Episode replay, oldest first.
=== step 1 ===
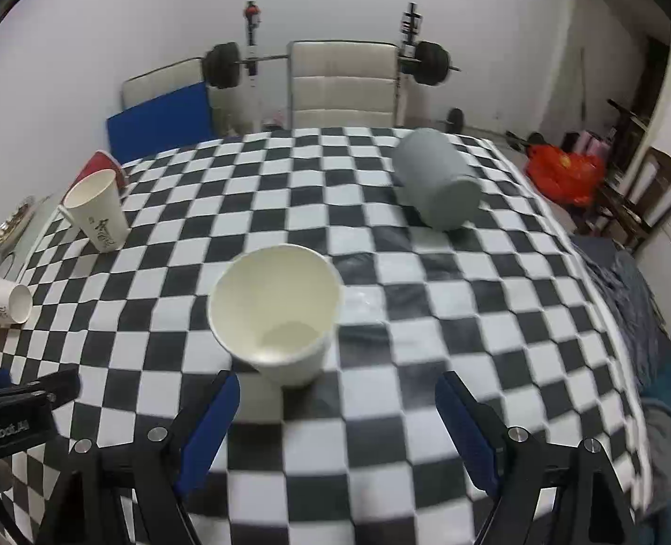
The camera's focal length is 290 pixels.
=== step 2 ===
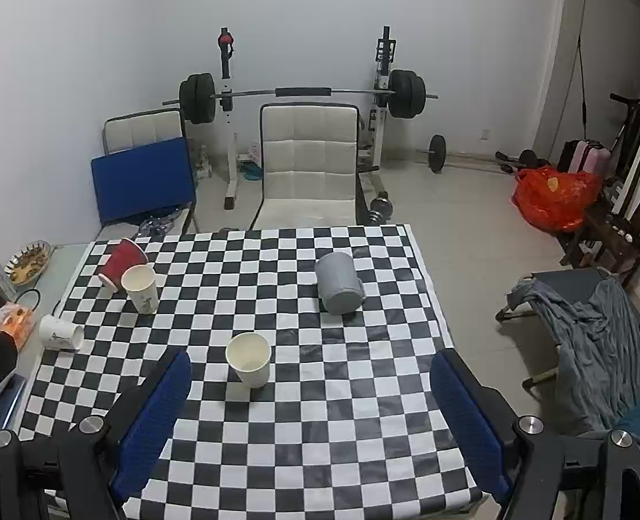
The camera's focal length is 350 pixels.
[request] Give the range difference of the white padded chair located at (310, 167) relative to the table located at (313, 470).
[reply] Approximately 100.0 centimeters.
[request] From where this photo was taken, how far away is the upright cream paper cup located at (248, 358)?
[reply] It's 58.8 centimeters away.
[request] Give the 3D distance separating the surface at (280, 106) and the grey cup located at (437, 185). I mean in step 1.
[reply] Around 211.2 centimeters.
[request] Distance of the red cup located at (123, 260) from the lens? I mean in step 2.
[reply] Looks like 75.0 centimeters.
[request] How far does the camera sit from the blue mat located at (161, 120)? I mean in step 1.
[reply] 91.7 centimeters.
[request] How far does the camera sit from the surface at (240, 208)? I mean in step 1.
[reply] The camera is 34.4 centimeters from the surface at (240, 208).
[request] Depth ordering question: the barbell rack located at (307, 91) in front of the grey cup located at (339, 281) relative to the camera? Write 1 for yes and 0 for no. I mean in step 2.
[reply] 0
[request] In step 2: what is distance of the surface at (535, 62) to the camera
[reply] Looks like 222.2 centimeters.
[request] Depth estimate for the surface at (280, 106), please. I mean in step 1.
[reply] 194.1 centimeters.
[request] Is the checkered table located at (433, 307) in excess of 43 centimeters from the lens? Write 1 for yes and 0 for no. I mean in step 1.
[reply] 0
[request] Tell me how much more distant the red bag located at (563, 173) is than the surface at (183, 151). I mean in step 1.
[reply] Something like 108.9 centimeters.
